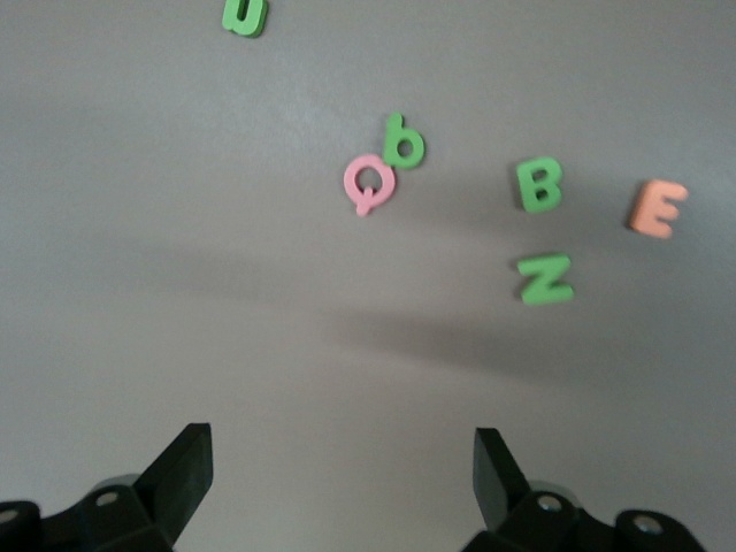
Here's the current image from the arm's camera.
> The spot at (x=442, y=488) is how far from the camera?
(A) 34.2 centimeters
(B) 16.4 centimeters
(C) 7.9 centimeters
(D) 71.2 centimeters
A
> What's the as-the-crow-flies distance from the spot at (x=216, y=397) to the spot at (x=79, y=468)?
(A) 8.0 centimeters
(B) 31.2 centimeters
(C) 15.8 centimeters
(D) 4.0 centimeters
C
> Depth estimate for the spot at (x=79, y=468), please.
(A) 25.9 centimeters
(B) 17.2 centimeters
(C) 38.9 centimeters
C
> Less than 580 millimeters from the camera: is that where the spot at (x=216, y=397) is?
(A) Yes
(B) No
A
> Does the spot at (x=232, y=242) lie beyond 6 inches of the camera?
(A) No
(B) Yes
B
